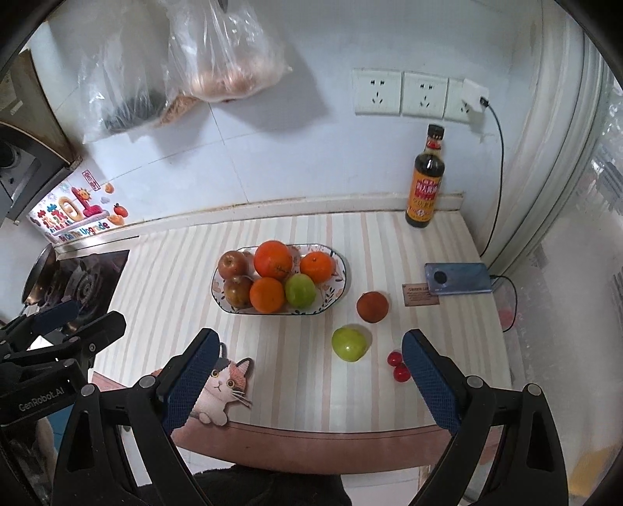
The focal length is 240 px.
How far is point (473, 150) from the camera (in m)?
0.396
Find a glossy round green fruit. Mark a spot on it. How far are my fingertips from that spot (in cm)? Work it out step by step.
Where the fingertips would meet: pixel (311, 330), depth ≈ 12.9 cm
Glossy round green fruit: pixel (299, 287), depth ≈ 41.3 cm
Ahead = object depth - fingertip depth = 41.3 - 12.9 = 28.4 cm
Right of the fingertips ≈ -1.8 cm
Down from the fingertips ≈ 0.3 cm
Total distance = √(ahead² + right² + down²) = √(28.4² + (-1.8)² + 0.3²) = 28.5 cm
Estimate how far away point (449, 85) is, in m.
0.285
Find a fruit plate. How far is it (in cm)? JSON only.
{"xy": [329, 292], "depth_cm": 45.2}
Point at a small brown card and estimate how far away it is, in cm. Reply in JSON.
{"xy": [416, 294], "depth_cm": 43.6}
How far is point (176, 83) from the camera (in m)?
0.263
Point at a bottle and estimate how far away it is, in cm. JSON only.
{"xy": [429, 169], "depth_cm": 39.4}
